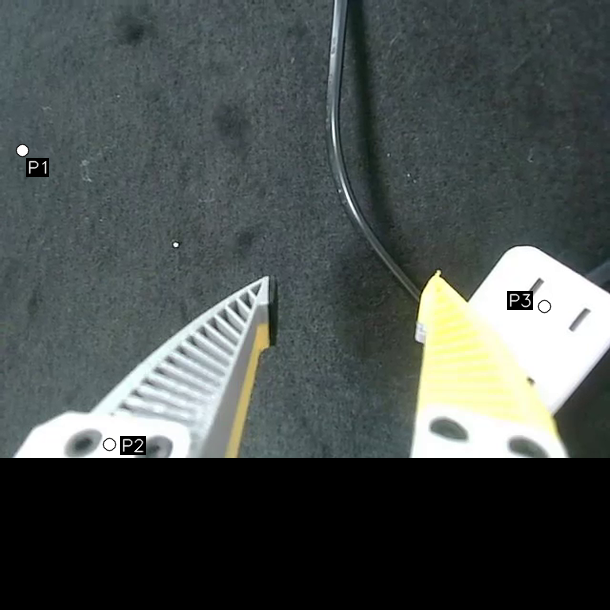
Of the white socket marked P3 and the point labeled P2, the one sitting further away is the white socket marked P3.
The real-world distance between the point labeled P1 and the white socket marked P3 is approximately 214 mm.
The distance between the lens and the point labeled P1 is 198 mm.
